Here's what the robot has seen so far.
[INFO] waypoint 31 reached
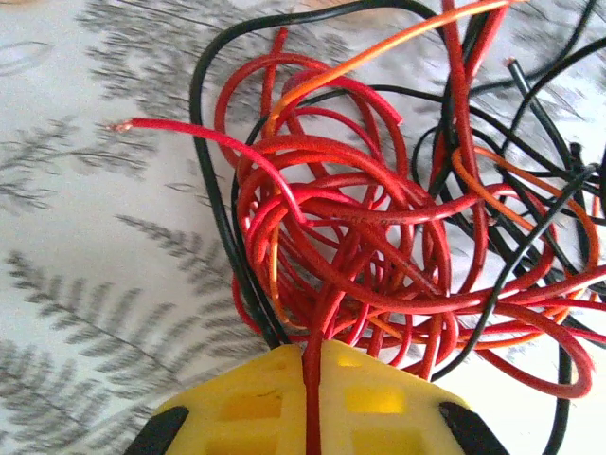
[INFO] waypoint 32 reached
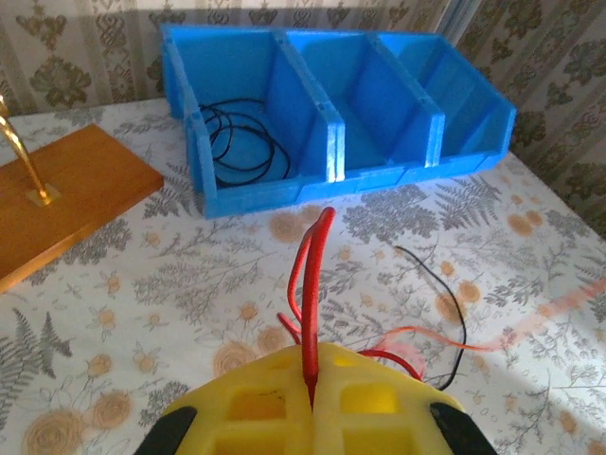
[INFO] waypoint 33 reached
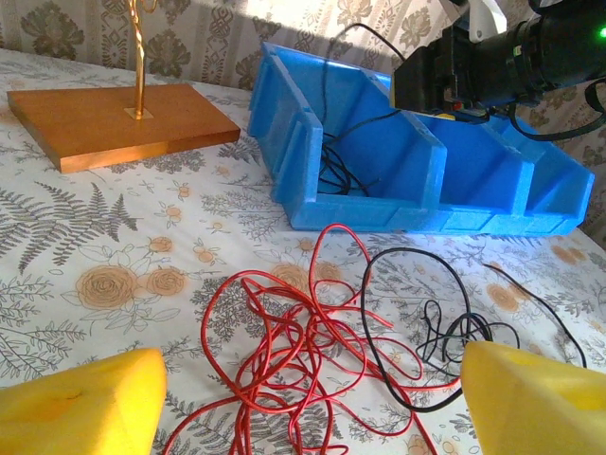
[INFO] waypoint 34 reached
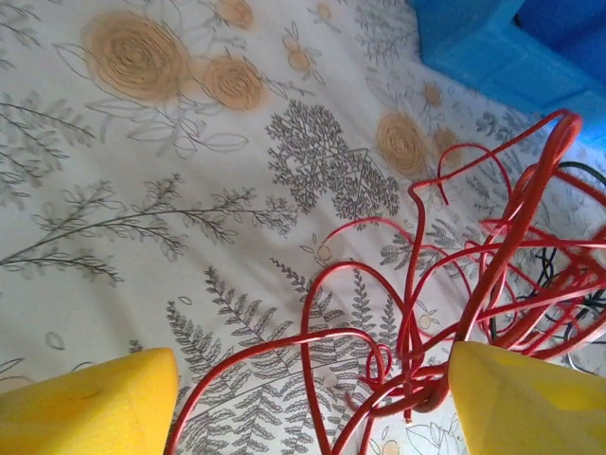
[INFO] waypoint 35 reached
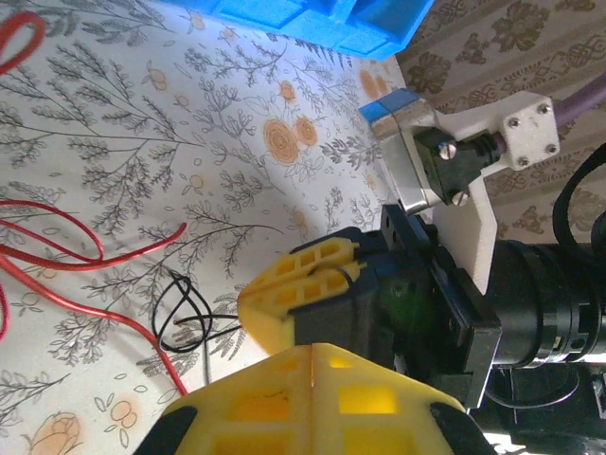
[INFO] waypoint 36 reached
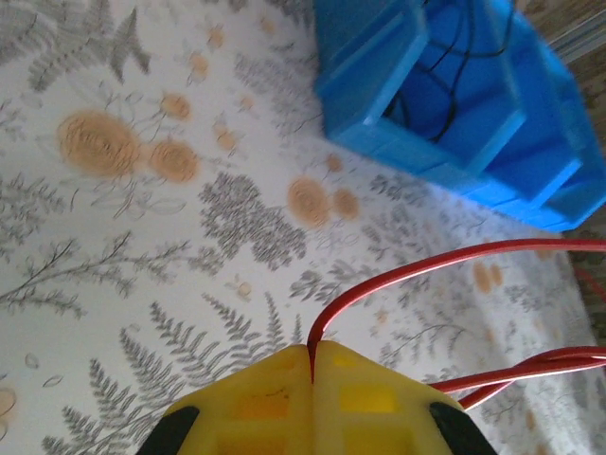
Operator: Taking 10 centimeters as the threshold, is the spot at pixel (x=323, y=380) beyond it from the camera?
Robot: no
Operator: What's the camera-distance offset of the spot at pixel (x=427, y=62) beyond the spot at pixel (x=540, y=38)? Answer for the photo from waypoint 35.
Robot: About 9.1 centimeters further away.
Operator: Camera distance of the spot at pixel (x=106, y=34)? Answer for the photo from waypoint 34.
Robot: That's 14.6 centimeters.
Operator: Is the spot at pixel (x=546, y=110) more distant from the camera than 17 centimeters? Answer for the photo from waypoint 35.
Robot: no
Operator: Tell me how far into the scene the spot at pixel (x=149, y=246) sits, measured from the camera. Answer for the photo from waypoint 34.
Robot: The camera is 13.9 centimeters from the spot at pixel (x=149, y=246).
